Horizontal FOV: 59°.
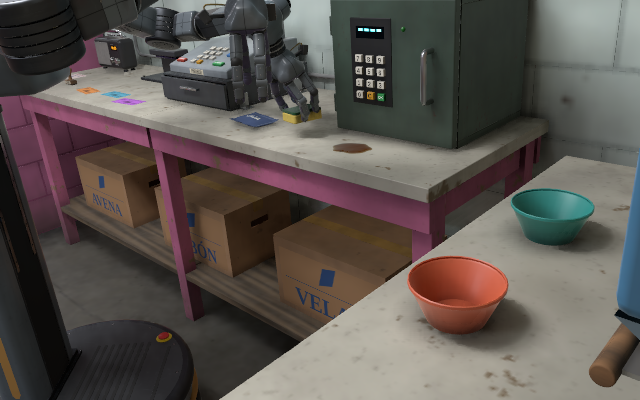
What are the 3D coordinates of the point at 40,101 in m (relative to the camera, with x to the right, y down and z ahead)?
(-1.250, -0.440, 2.555)

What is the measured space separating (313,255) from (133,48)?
1.61 meters

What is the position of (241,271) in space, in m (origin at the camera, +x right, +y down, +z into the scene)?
(-0.298, 0.272, 2.172)

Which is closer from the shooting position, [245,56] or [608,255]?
[608,255]

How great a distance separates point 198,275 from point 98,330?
451 mm

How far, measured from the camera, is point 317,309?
1844 mm

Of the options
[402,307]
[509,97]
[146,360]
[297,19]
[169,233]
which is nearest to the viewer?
[402,307]

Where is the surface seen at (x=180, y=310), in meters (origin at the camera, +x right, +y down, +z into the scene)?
(-0.577, 0.457, 2.366)

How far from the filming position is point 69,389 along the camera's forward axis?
157.6 centimetres

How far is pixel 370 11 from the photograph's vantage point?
4.644 feet

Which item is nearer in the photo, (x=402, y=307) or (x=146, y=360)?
(x=402, y=307)

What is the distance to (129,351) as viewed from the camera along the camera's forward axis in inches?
67.46

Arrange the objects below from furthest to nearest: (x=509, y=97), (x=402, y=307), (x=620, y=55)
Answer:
(x=509, y=97)
(x=620, y=55)
(x=402, y=307)

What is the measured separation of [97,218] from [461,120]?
1981 millimetres

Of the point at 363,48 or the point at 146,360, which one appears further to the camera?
the point at 146,360

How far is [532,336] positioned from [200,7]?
217.5 centimetres

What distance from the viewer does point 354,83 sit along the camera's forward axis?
4.999 ft

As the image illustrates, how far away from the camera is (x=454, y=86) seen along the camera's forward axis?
1.33 m

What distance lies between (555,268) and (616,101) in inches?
30.82

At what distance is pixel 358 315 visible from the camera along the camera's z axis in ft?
2.61

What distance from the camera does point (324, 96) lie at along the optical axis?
2.02 meters

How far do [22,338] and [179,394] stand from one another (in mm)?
421

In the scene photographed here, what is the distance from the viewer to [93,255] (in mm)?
2875
